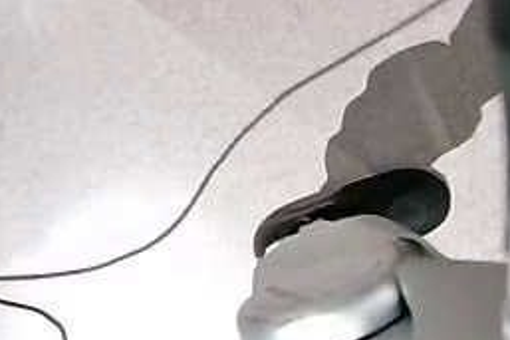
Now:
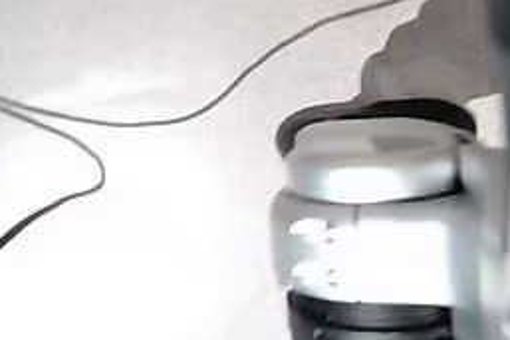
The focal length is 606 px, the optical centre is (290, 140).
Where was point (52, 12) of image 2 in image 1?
[5, 178]
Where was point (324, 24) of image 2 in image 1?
[276, 121]
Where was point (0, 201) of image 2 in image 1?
out of view
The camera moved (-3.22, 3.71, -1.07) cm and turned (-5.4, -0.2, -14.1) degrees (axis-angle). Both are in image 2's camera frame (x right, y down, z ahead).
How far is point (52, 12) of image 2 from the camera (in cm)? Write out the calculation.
In image 1: (5, 178)
Lens distortion: small
With the camera's turn undone = (5, 178) rotated by (5.4, 0.2, 14.1) degrees = (13, 51)
Disparity in x = 13 - 52 = -39 px
Pixels from centre = 13 - 290 = -277 px
Depth = (focal length · move right - pixels from centre · move ahead) / disparity = (606 · (-3.22) - (-277) · (-1.07)) / (-39) = (-1951.32 - 296.39) / (-39) = -2247.71 / (-39) = 57.6 cm
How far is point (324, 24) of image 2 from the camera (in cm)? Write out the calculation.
In image 1: (276, 121)
Lens distortion: small
With the camera's turn undone = (276, 121) rotated by (5.4, 0.2, 14.1) degrees = (290, 61)
Disparity in y = 61 - 24 = 37 px
Pixels from centre = 61 - 140 = -79 px
Depth = (focal length · move down - pixels from centre · move ahead) / disparity = (606 · 3.71 - (-79) · (-1.07)) / 37 = (2248.26 - 84.53) / 37 = 2163.73 / 37 = 58.5 cm
